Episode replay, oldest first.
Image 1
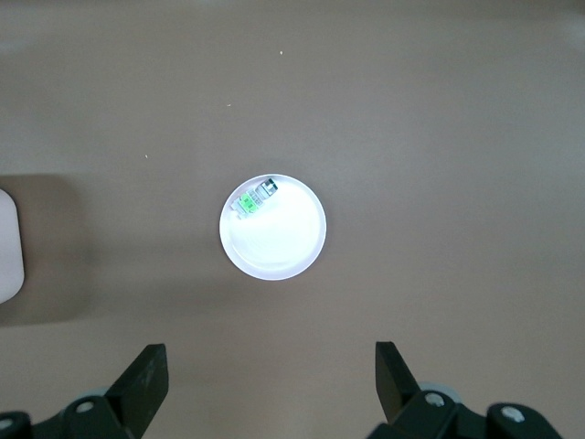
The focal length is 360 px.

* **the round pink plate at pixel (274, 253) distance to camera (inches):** 24.8
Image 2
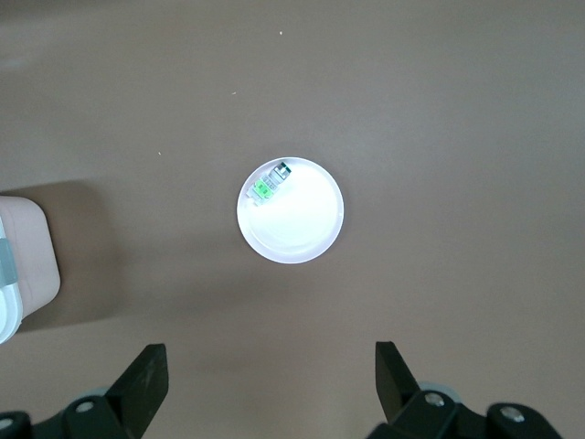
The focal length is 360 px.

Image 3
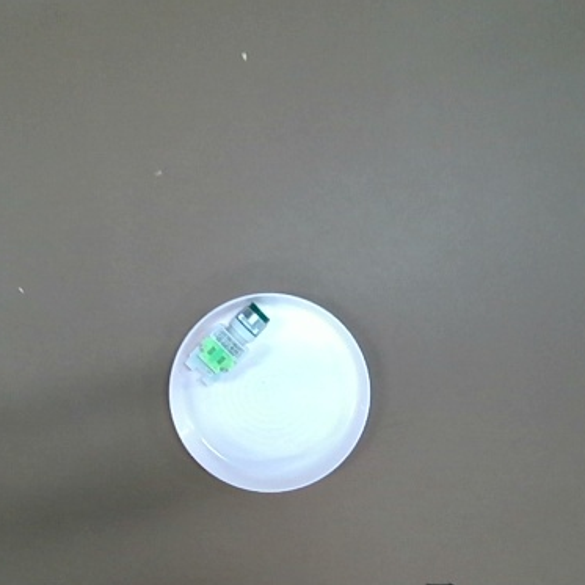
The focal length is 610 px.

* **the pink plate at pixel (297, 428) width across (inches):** 7.3
